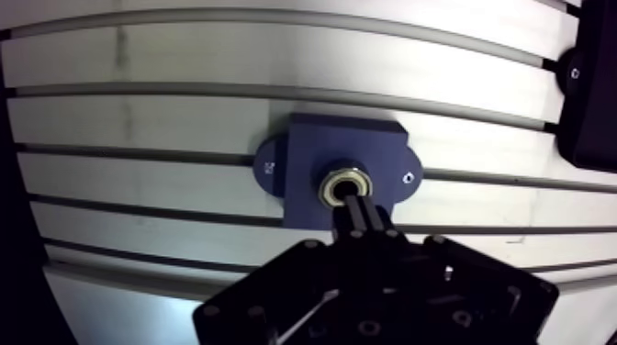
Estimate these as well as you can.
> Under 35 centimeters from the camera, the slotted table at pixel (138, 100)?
yes
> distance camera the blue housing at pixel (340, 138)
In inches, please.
8.4 inches
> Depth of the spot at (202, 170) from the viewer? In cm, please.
25.0 centimeters
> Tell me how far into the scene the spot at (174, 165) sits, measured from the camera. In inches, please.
9.8 inches
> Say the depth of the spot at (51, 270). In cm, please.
28.8 centimeters
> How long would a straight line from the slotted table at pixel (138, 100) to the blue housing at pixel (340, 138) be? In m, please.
0.141 meters
